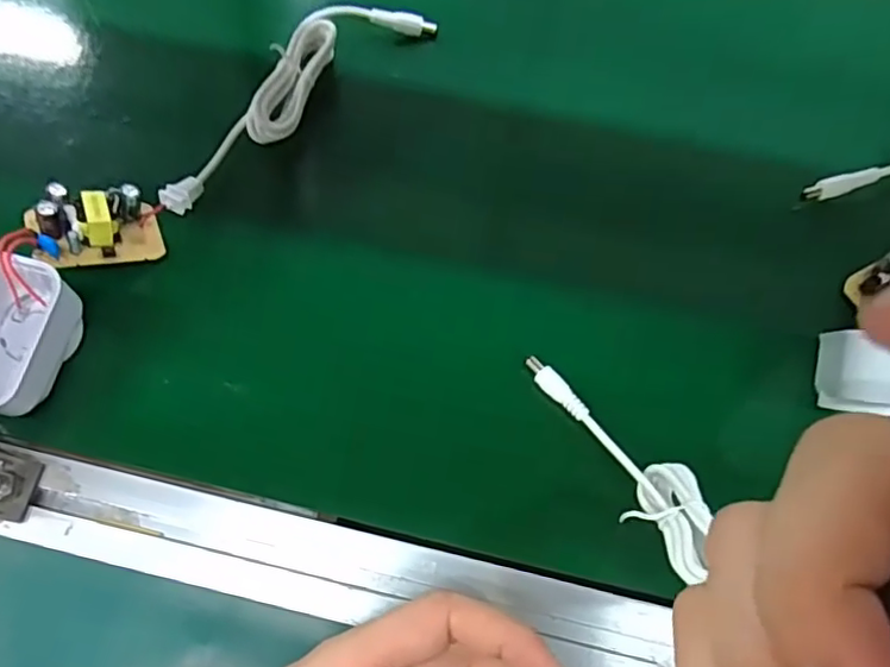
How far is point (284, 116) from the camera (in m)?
0.354
